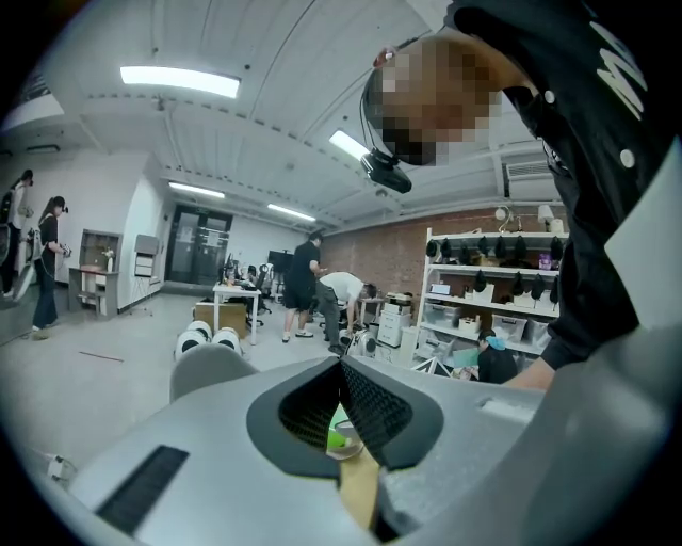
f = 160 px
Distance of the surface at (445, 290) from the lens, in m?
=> Somewhere near 2.099 metres.
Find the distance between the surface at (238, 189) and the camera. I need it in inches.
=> 120.0 inches, roughly.
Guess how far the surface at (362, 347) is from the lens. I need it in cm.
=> 191.2 centimetres or so.
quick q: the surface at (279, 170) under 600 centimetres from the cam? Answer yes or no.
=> Yes
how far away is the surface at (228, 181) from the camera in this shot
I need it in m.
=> About 2.881 metres from the camera.
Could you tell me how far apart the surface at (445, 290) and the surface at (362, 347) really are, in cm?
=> Somewhere around 146.1 centimetres.
